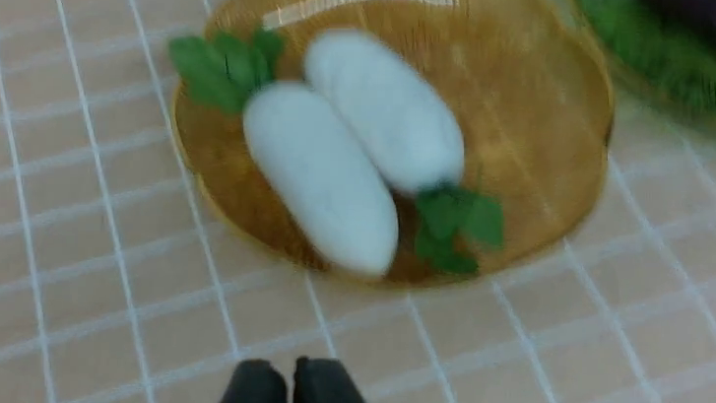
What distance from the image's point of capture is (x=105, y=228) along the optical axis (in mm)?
478

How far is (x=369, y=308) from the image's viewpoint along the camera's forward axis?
460 millimetres

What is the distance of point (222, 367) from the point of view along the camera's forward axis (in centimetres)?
43.7

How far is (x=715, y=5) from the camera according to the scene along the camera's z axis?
557 millimetres

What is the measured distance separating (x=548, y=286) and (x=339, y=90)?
151mm

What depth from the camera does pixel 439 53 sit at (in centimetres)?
55.9

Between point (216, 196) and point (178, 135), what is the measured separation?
4.3 cm

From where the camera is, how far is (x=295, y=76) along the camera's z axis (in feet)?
1.753

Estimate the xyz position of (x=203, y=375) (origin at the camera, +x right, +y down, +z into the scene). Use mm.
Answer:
(-76, 86, 434)

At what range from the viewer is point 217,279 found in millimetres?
465

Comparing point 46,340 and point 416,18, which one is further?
point 416,18

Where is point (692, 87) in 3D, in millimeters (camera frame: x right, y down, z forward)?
(199, -68, 557)

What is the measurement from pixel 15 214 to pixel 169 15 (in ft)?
0.555

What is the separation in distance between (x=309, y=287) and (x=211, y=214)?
71mm

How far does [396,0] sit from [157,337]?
10.37 inches

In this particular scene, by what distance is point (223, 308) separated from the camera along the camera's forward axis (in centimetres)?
45.6

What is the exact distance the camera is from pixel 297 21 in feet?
1.813

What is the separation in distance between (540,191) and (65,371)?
268 mm

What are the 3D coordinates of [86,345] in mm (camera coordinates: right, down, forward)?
(-137, 73, 440)
